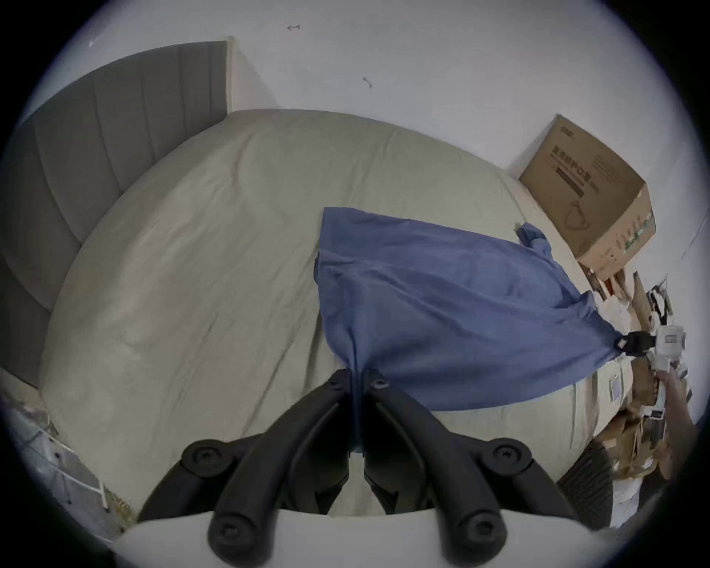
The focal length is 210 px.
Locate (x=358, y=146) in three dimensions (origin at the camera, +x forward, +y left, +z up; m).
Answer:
(0.477, -0.009, 0.364)

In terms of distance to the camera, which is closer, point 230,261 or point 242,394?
point 242,394

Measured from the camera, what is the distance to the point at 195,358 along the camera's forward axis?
0.157 meters

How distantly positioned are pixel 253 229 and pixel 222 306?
116 mm

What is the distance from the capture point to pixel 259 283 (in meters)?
0.217

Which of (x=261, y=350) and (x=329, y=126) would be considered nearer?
(x=261, y=350)

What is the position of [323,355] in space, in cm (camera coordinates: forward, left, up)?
(19.2, 3.0, -6.7)

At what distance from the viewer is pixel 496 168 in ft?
2.518

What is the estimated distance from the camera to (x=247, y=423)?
0.142 m

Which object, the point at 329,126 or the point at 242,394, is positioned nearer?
the point at 242,394

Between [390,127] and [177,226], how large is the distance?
31.38 inches

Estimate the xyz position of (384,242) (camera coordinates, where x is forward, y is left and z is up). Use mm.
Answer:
(254, -36, 53)

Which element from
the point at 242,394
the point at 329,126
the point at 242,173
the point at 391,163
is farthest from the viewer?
the point at 329,126

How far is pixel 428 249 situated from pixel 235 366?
0.876ft

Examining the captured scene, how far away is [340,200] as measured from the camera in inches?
12.75

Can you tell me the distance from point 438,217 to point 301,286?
0.279 metres

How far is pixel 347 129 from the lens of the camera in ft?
1.825

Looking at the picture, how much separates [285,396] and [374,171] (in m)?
0.430

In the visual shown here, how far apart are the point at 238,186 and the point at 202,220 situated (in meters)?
0.096

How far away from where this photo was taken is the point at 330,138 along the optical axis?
1.575ft

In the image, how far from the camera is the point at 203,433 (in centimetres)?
12.4

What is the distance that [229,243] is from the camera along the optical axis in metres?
0.235

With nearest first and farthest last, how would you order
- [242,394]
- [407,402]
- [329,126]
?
1. [407,402]
2. [242,394]
3. [329,126]
